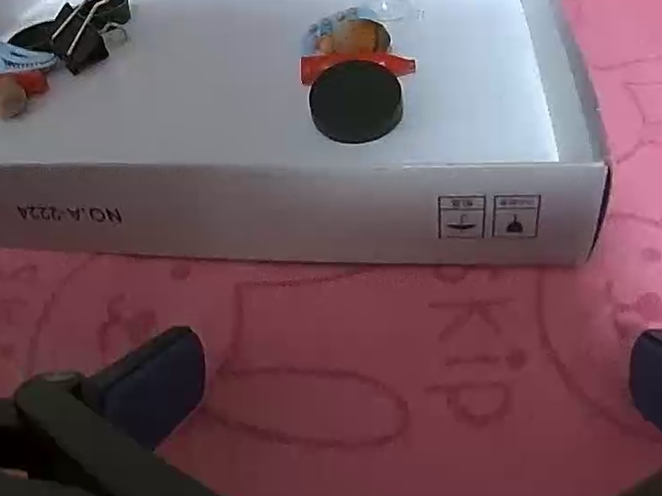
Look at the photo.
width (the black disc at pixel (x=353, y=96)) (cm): 3.4
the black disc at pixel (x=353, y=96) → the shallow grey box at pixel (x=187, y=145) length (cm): 6.4
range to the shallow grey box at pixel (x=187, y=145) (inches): 9.3
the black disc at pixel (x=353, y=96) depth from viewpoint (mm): 240
